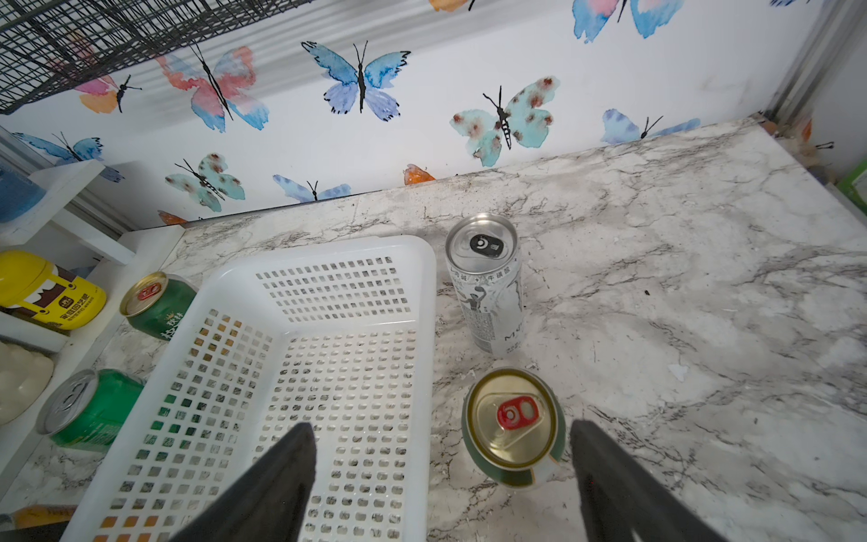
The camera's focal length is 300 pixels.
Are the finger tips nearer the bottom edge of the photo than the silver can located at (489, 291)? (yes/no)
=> Yes.
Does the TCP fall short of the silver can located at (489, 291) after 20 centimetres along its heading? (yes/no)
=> No.
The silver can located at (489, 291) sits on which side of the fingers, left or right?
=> Right.
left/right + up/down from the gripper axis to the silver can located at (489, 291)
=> 3.7 centimetres right, 2.4 centimetres down.
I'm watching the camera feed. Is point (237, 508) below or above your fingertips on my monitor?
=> Below.
